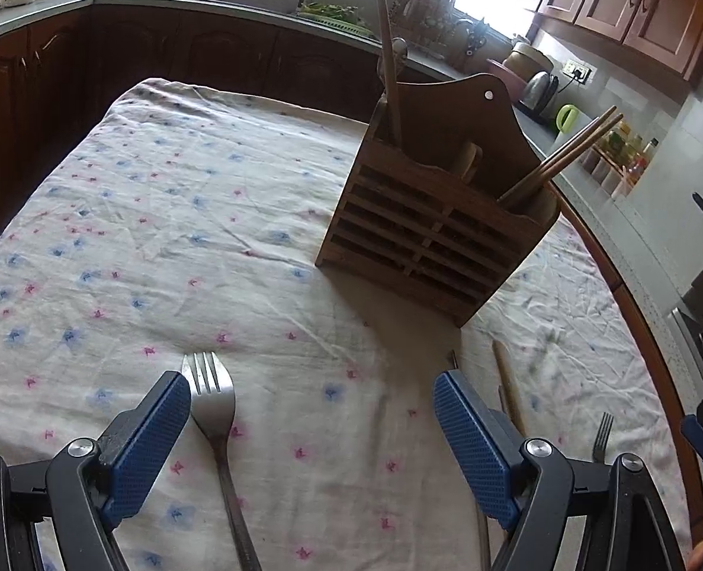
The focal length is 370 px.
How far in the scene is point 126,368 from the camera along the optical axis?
17.4 cm

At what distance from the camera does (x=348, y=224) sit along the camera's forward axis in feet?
0.862

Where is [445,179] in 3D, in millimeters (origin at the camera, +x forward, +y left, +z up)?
(224, -62, 67)

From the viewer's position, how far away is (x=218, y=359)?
7.98 inches

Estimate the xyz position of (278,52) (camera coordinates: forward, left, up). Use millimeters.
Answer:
(1010, 219, 767)

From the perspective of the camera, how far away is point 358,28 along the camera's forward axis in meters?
1.077

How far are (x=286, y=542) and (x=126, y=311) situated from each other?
6.49 inches

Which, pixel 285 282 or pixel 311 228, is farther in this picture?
pixel 311 228

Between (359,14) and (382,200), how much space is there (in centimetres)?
155.3

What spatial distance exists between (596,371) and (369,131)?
0.368 metres

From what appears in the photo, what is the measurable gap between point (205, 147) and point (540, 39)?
81.79 inches

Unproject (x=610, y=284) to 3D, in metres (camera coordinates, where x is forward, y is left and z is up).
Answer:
(0.560, -0.490, -0.002)

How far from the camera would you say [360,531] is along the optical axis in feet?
0.546

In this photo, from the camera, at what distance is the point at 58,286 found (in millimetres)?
182

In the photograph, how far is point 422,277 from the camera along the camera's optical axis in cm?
28.7

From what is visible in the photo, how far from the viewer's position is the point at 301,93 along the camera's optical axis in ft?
3.712

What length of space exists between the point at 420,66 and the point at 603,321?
40.36 inches

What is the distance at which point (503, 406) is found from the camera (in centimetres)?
26.5

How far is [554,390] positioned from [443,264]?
0.174m

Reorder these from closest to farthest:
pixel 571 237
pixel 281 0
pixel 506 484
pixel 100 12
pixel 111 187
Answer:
pixel 506 484 < pixel 111 187 < pixel 571 237 < pixel 100 12 < pixel 281 0

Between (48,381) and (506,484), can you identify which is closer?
(506,484)

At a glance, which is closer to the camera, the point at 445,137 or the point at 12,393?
the point at 12,393

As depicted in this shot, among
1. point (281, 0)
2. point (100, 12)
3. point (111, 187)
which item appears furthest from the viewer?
point (281, 0)
